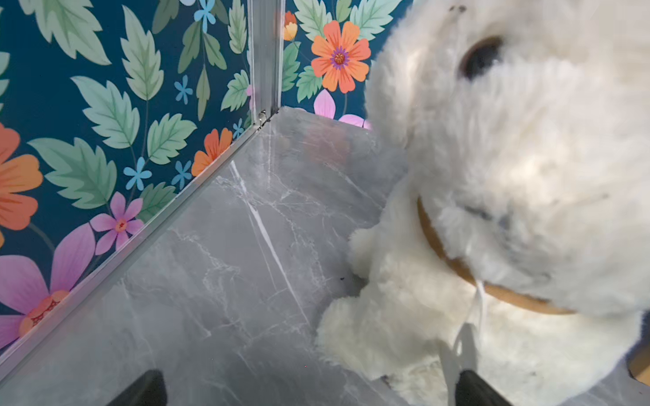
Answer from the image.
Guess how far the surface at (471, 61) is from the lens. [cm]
9.3 cm
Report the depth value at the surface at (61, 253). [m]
0.231 m
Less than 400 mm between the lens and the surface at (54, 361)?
yes
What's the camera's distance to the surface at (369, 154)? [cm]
40.8 cm
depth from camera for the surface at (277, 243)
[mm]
268 mm
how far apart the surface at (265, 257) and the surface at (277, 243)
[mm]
19 mm
